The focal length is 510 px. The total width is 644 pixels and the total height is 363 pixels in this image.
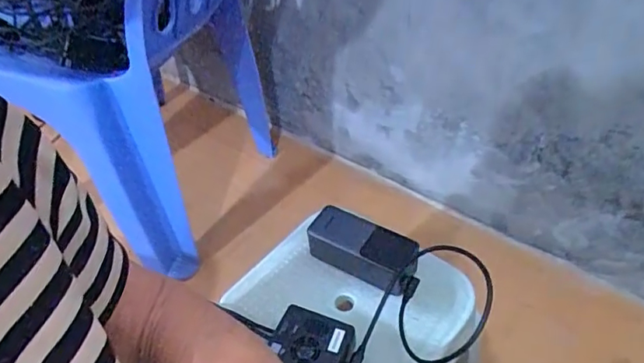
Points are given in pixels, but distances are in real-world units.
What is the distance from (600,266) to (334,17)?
0.694 meters

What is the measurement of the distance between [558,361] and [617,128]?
0.387m

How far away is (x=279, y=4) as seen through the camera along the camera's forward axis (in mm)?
1104

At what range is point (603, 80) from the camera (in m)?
0.796

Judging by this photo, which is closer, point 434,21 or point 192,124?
point 434,21

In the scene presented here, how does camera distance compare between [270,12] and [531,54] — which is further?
[270,12]

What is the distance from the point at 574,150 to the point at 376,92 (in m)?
0.392

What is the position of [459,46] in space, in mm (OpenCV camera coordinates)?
(247, -243, 926)

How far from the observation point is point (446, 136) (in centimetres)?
100.3

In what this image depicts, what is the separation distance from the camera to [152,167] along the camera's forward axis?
85.6 cm

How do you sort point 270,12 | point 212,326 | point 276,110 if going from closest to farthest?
point 212,326 < point 270,12 < point 276,110

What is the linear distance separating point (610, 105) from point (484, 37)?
0.234 meters

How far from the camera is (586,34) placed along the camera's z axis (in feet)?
2.604

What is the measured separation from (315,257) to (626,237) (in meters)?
0.558

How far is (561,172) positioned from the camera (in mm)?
880

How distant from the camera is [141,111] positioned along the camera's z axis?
0.798 meters

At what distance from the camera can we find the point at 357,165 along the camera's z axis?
3.928 feet

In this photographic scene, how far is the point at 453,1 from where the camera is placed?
0.876 metres

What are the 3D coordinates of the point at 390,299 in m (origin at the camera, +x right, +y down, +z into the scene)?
(0.081, 0.140, 0.610)

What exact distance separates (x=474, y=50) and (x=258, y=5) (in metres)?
0.481

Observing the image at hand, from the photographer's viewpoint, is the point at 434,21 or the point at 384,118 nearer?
the point at 434,21

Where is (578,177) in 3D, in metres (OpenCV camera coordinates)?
(0.429, -0.006, 0.860)

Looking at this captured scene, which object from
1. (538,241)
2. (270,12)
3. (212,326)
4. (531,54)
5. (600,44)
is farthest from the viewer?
(270,12)
